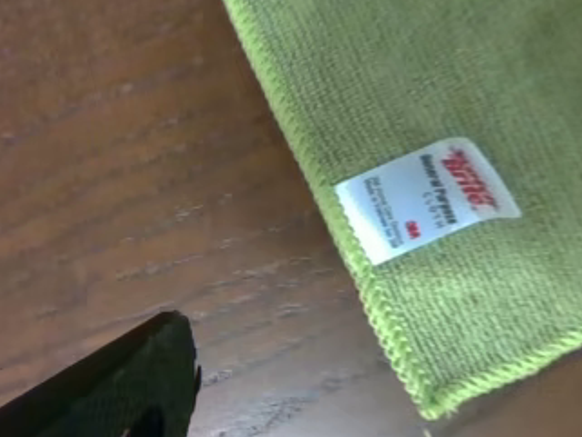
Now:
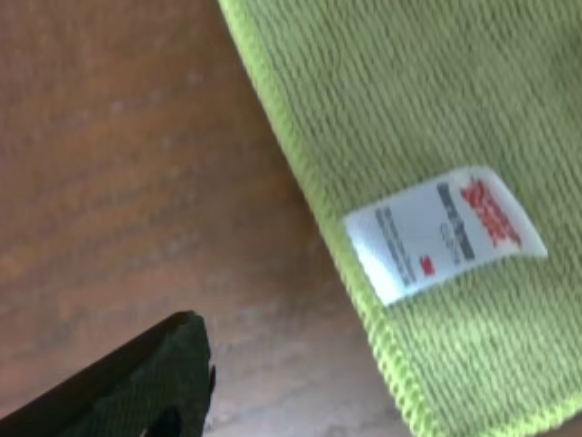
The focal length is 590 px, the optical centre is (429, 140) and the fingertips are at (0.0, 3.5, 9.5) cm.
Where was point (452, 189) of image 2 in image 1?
[434, 159]
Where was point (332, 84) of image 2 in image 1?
[325, 66]
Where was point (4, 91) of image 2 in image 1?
[23, 75]
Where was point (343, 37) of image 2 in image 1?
[334, 23]
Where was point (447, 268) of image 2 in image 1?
[431, 231]
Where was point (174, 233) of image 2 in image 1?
[182, 202]
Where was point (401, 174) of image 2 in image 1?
[388, 147]
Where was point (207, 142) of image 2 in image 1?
[211, 118]
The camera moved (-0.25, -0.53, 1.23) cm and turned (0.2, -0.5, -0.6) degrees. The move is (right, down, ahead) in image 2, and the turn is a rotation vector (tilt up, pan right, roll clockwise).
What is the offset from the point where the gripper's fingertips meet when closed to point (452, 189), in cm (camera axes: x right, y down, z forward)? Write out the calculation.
Match in image 1: (434, 159)
Lens distortion: small
Without the rotation = (434, 159) rotated by (-0.2, 0.5, 0.6) degrees = (439, 161)
Shift in y = 161 − 189 = -28 px
Pixels from centre = 161 − 140 = 21 px
Depth = (focal length × move down − pixels from centre × move ahead) ÷ shift = (590 × (-0.53) − 21 × 1.23) ÷ (-28) = (-312.7 − 25.83) ÷ (-28) = -338.53 ÷ (-28) = 12.1 cm
Right of the camera = (x − centre x) × depth ÷ focal length = (452 − 429) × 12.1 ÷ 590 = 0.5 cm
Down from the camera = (y − centre y) × depth ÷ focal length = (189 − 140) × 12.1 ÷ 590 = 1.0 cm
Offset = (right, down, depth) − fingertips = (0.5, 1.0, 12.1) − (0.0, 3.5, 9.5) = (0.5, -2.5, 2.6) cm
Between the fingers? no
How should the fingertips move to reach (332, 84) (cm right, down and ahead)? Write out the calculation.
Match in image 1: (325, 66)
Lens distortion: small
Without the rotation = (325, 66) rotated by (-0.2, 0.5, 0.6) degrees = (331, 67)
Shift in y = 67 − 84 = -17 px
Pixels from centre = 67 − 140 = -73 px
Depth = (focal length × move down − pixels from centre × move ahead) ÷ shift = (590 × (-0.53) − (-73) × 1.23) ÷ (-17) = (-312.7 − (-89.79)) ÷ (-17) = -222.91 ÷ (-17) = 13.1 cm
Right of the camera = (x − centre x) × depth ÷ focal length = (332 − 429) × 13.1 ÷ 590 = -2.2 cm
Down from the camera = (y − centre y) × depth ÷ focal length = (84 − 140) × 13.1 ÷ 590 = -1.2 cm
Offset = (right, down, depth) − fingertips = (-2.2, -1.2, 13.1) − (0.0, 3.5, 9.5) = (-2.2, -4.7, 3.6) cm
Between the fingers? no
